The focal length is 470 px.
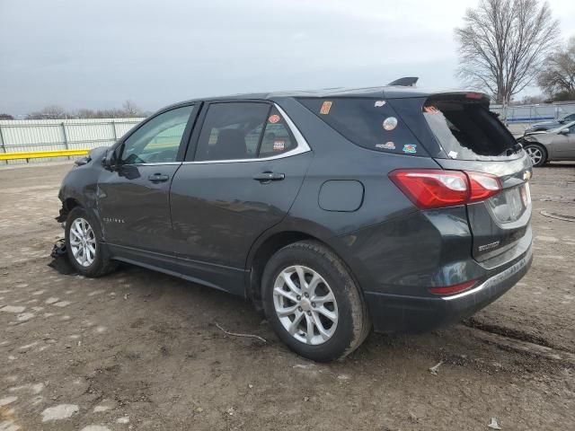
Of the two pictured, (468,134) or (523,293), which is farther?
(523,293)

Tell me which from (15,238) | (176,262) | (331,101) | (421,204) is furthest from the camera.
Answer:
(15,238)

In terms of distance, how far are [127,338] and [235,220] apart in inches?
49.2

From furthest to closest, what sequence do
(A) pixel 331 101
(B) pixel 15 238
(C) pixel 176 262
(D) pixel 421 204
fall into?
(B) pixel 15 238 > (C) pixel 176 262 > (A) pixel 331 101 > (D) pixel 421 204

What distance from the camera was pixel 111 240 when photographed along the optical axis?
14.9ft

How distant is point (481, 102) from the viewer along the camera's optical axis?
130 inches

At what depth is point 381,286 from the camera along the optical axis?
2711mm

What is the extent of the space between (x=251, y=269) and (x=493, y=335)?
1.83m

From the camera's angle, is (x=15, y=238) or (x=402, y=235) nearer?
(x=402, y=235)

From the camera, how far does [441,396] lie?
2693 mm

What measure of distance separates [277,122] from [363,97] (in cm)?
64

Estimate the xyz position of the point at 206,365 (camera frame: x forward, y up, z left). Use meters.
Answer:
(3.13, -1.00, 0.54)

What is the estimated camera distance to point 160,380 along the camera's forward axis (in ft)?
9.73

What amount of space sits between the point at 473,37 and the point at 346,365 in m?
54.6

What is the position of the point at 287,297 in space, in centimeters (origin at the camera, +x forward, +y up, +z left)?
(314, -55, 0)

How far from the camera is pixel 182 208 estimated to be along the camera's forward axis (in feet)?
12.2

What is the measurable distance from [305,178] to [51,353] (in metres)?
2.19

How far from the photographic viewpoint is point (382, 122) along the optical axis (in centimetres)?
282

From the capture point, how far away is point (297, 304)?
3086 millimetres

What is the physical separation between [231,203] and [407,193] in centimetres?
129

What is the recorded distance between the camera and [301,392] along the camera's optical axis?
109 inches

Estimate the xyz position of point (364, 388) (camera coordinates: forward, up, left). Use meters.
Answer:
(2.81, -1.03, -0.46)

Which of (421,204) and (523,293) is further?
(523,293)
